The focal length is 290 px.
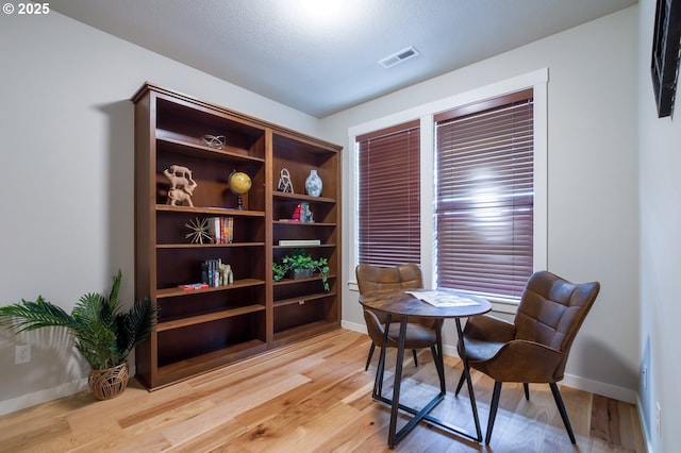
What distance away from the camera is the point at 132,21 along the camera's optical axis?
2152 millimetres

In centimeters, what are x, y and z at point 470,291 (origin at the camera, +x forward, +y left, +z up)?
(267, -119, -60)

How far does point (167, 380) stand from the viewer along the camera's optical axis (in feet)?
7.30

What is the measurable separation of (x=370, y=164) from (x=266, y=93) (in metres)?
1.42

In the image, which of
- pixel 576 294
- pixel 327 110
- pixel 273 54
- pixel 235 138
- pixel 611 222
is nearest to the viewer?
pixel 576 294

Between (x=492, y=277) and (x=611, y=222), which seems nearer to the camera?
(x=611, y=222)

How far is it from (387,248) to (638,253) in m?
1.98

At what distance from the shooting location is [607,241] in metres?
2.05

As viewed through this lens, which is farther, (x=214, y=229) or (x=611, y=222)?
(x=214, y=229)

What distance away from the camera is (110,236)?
2.29 m

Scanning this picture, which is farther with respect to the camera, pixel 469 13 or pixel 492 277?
pixel 492 277

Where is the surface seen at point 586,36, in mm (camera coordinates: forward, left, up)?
(2137, -1797, 1386)

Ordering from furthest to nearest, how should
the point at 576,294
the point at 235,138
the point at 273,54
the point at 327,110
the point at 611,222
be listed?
the point at 327,110 > the point at 235,138 > the point at 273,54 > the point at 611,222 > the point at 576,294

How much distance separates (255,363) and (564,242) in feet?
8.97

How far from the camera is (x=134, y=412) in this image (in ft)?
6.18

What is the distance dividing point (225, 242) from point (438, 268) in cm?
205

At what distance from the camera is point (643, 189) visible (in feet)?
5.71

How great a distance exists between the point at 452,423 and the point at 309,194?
253cm

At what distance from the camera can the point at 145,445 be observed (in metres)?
1.59

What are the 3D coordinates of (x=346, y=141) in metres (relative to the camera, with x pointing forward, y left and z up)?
(3.68, -0.07, 1.06)

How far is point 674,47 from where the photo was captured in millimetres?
784

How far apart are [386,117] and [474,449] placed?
2.96 meters

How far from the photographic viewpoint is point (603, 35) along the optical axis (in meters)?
2.07
